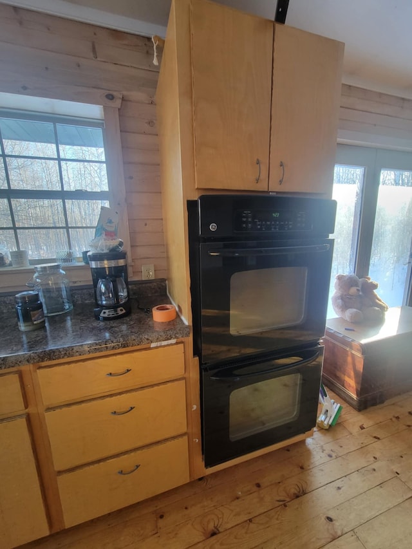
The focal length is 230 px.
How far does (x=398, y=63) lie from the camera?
1668 mm

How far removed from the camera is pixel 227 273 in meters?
0.92

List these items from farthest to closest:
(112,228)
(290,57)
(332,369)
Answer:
(332,369), (112,228), (290,57)

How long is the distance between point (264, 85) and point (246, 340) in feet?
3.51

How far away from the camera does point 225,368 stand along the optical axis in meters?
1.04

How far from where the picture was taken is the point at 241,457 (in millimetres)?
1239

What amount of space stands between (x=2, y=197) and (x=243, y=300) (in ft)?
4.83

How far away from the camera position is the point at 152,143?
1.44 meters

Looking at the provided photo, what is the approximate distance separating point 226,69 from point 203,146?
29cm

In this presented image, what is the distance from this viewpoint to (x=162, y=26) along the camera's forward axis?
4.26ft

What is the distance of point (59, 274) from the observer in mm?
1293

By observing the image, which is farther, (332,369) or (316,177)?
(332,369)

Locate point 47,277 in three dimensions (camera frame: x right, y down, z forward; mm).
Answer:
(-878, 18, 1260)

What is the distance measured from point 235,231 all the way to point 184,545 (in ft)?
4.44

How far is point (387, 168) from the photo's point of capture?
2119 mm

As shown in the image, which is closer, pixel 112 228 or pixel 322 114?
pixel 322 114

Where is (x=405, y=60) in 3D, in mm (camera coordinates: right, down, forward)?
(1437, -1537, 1637)

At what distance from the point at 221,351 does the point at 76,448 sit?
705 mm

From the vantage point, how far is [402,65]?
5.53 ft

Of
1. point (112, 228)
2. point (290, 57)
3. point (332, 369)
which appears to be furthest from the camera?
point (332, 369)

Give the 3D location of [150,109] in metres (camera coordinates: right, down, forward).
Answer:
(-0.34, -1.02, 1.40)

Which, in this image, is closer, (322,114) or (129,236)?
(322,114)

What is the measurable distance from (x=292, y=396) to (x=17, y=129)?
84.5 inches
